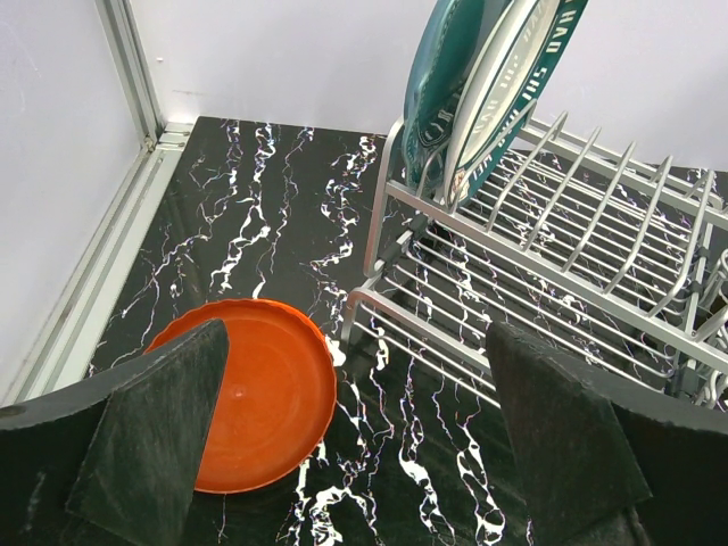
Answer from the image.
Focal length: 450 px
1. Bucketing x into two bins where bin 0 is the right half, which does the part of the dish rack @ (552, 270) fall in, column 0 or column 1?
column 0
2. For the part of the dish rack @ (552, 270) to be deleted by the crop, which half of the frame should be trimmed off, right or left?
right
